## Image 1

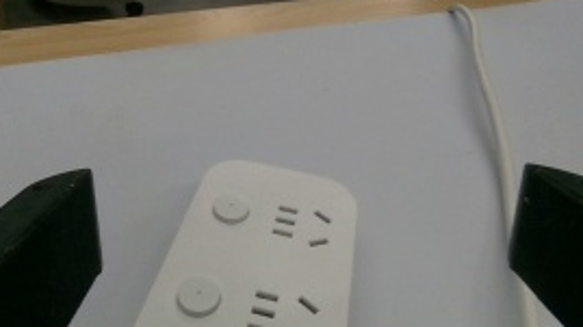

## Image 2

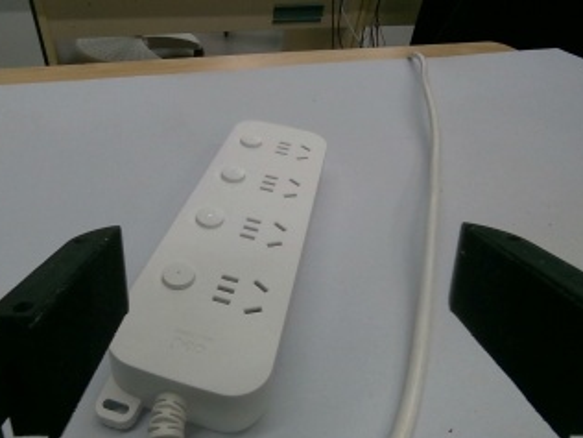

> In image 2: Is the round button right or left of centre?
left
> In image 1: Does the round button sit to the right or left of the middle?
left
